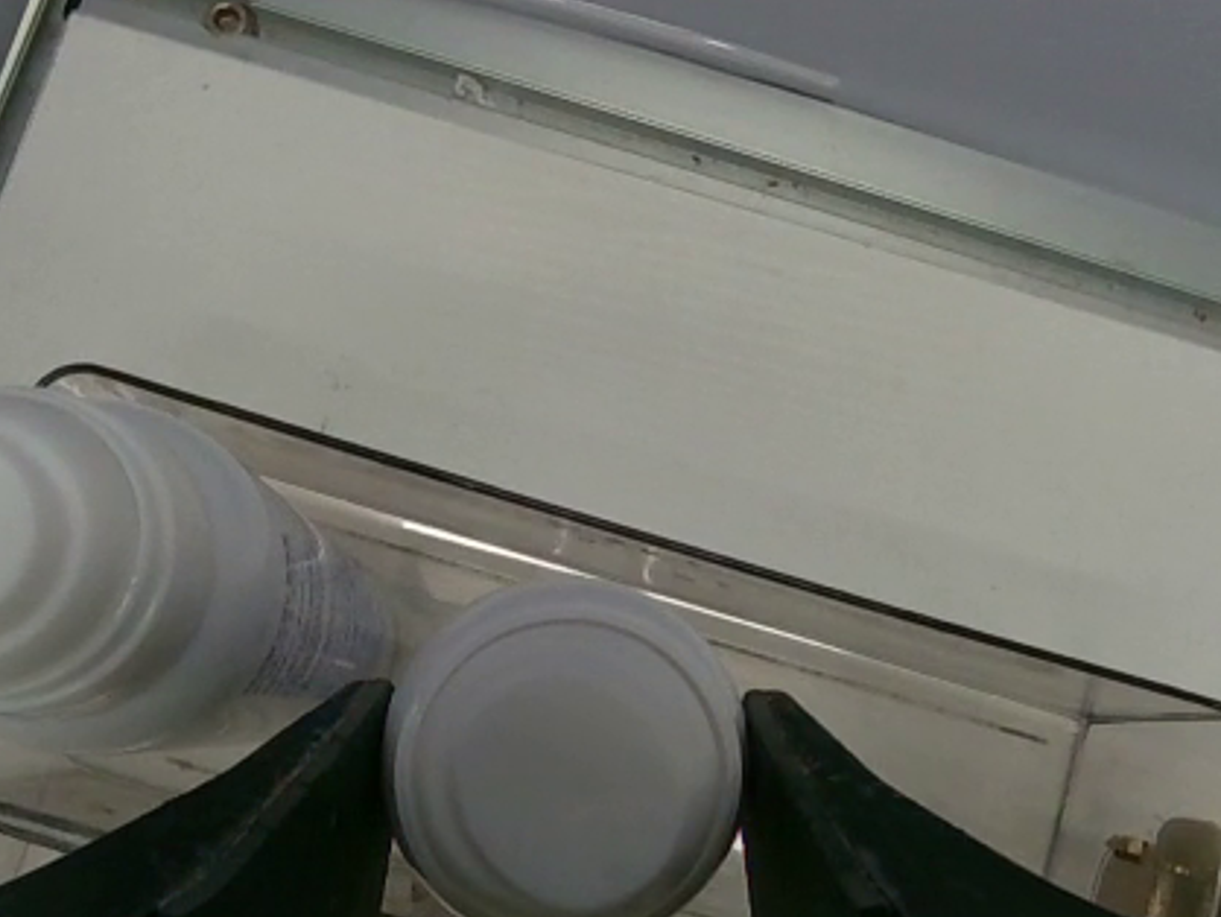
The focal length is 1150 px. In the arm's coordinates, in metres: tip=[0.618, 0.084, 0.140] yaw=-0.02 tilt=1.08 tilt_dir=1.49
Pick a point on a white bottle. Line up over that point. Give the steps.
White bottle: at (568, 772)
Spot straight below the gripper: (571, 711)
Gap right in the picture ≈ -0.002 m
Gap up in the picture ≈ -0.008 m
Picture right, in the arm's axes = (cos(yaw), sin(yaw)) = (cos(-0.02), sin(-0.02)) = (1.000, -0.020)
Picture up, in the arm's axes = (-sin(yaw), cos(yaw)) = (0.020, 1.000)
Move = gap right · picture right + gap up · picture up = -0.002 · (1.000, -0.020) + (-0.008) · (0.020, 1.000) = (-0.002, -0.008) m
Goal = tip + move = (0.618, 0.084) + (-0.002, -0.008) = (0.616, 0.076) m
Distance to move = √((-0.002)² + (-0.008)²) = 0.008 m
Lined up already (within 0.02 m)? 0.008 < 0.02, so yes
